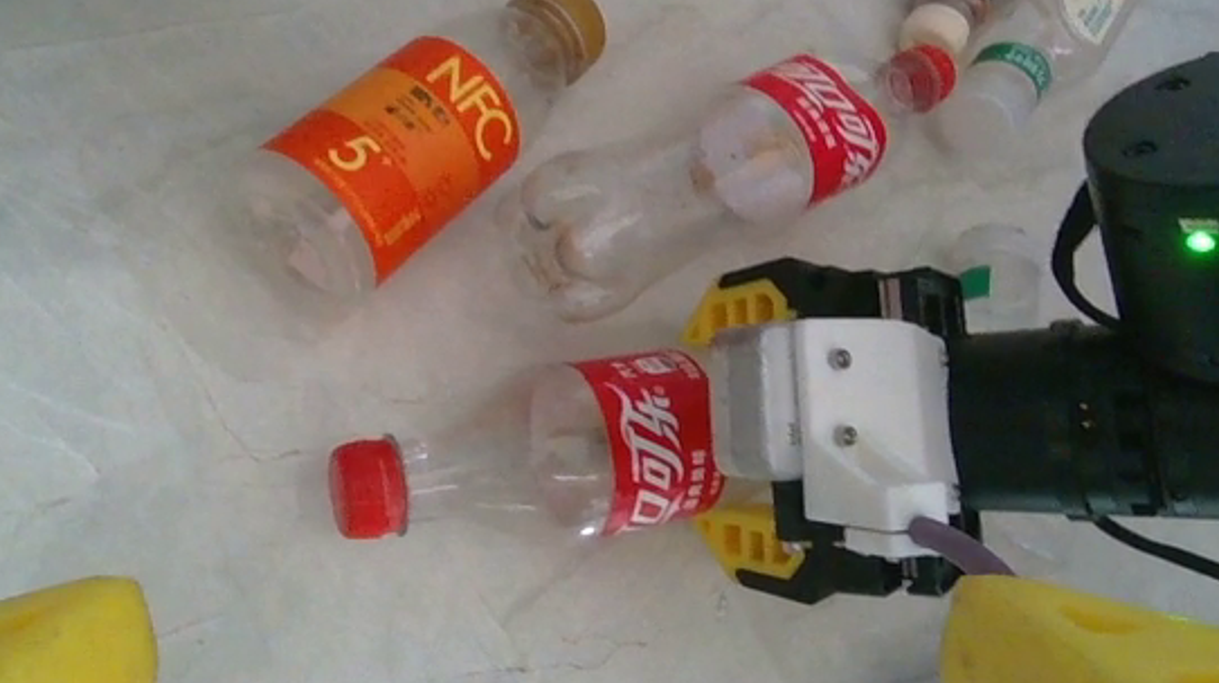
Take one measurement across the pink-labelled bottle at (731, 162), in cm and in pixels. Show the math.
Actual size: about 5.7 cm
Opposite edges: (706, 110), (767, 235)
Size in the image = sqrt((767 - 706)^2 + (235 - 110)^2) = 139 px
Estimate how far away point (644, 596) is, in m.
0.341
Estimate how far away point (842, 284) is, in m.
0.292
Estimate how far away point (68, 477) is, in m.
0.272
